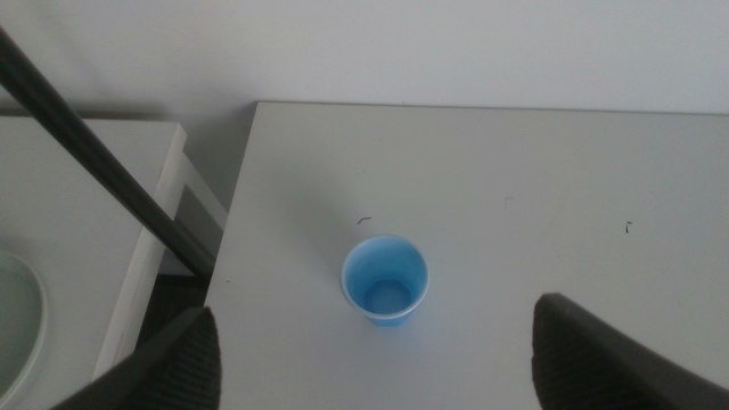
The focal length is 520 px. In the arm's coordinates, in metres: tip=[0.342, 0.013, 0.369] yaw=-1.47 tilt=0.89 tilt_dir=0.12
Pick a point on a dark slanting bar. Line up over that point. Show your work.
Dark slanting bar: at (103, 171)
Going straight down, the gripper lands: below the image
Error right in the image ≈ -0.191 m
Error up in the image ≈ 0.172 m
Image right, in the arm's axes = (cos(yaw), sin(yaw)) = (cos(-1.47), sin(-1.47)) = (0.101, -0.995)
Image up, in the arm's axes = (-sin(yaw), cos(yaw)) = (0.995, 0.101)
Move = error right · image right + error up · image up = -0.191 · (0.101, -0.995) + 0.172 · (0.995, 0.101) = (0.152, 0.207) m
Target = tip + move = (0.342, 0.013) + (0.152, 0.207) = (0.494, 0.220) m
Distance to move = √(0.152² + 0.207²) = 0.257 m
Lined up to begin with (within 0.02 m)? 0.257 ≥ 0.02, so no
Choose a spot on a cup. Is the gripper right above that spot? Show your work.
Cup: at (385, 281)
Going straight down, the gripper lands: below the image
Error right in the image ≈ 0.004 m
Error up in the image ≈ 0.149 m
Image right, in the arm's axes = (cos(yaw), sin(yaw)) = (cos(-1.47), sin(-1.47)) = (0.101, -0.995)
Image up, in the arm's axes = (-sin(yaw), cos(yaw)) = (0.995, 0.101)
Move = error right · image right + error up · image up = 0.004 · (0.101, -0.995) + 0.149 · (0.995, 0.101) = (0.149, 0.011) m
Target = tip + move = (0.342, 0.013) + (0.149, 0.011) = (0.491, 0.024) m
Distance to move = √(0.149² + 0.011²) = 0.149 m
Lined up (within 0.02 m)? 0.149 ≥ 0.02, so no
